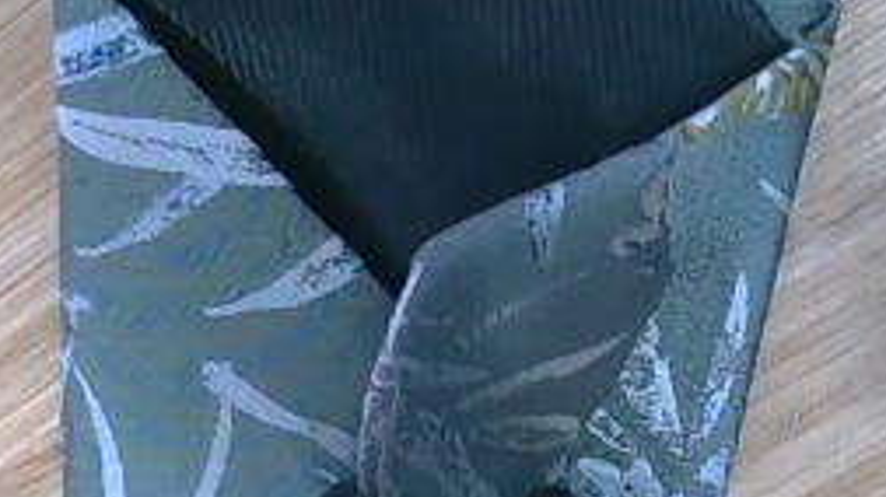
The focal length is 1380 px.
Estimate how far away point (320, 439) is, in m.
0.149
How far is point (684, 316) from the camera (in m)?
0.141
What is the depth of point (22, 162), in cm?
15.1
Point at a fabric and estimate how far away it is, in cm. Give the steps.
Position in the image: (446, 26)
Opposite edges: (65, 369), (751, 355)
Apparent size = sqrt((751 - 65)^2 + (369 - 355)^2) = 686 px
Actual size ≈ 7.5 cm
Depth = focal length * actual size / apparent size = 1380 * 7.5 / 686 = 15.1 cm
